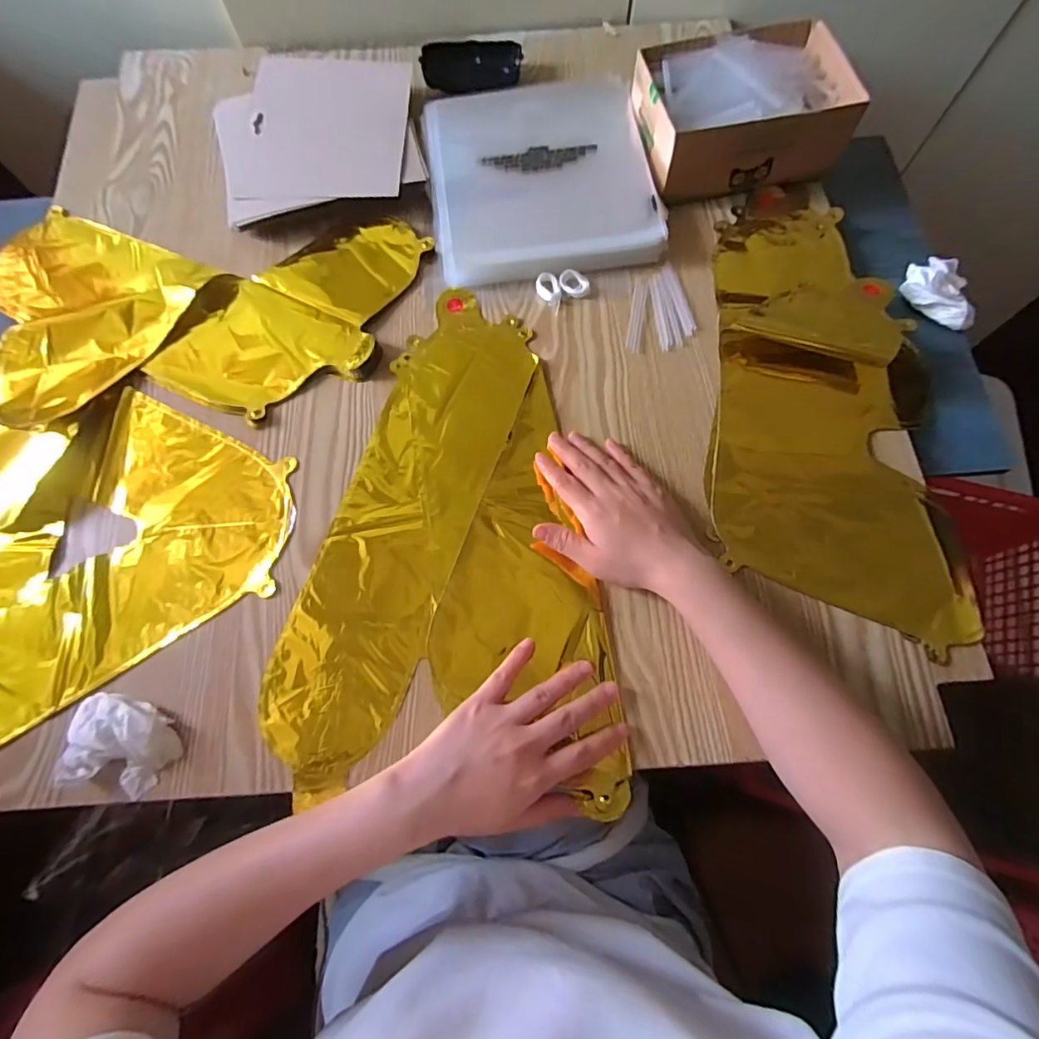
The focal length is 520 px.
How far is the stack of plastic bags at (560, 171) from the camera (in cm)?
52.1
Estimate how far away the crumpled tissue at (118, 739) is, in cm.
36.7
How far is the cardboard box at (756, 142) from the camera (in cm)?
50.8
